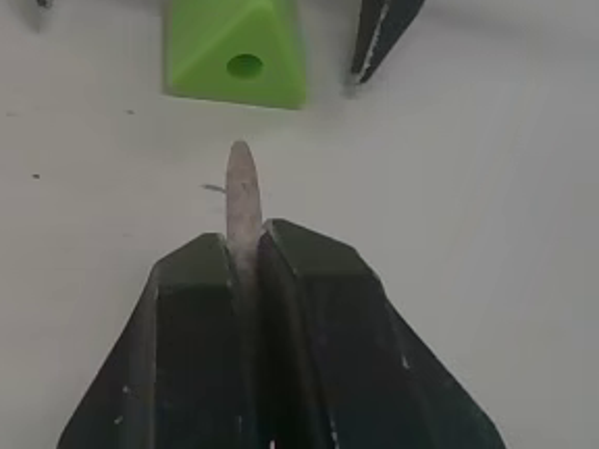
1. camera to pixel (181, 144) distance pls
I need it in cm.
Close to 16.7 cm.
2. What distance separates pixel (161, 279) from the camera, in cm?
Looks like 8.0 cm.
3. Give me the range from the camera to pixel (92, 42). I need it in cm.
Looks like 17.8 cm.
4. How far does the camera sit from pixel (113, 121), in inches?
Somewhere near 6.5 in.
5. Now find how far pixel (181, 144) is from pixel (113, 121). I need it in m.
My estimate is 0.015 m.
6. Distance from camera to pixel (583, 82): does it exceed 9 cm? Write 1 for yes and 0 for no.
1
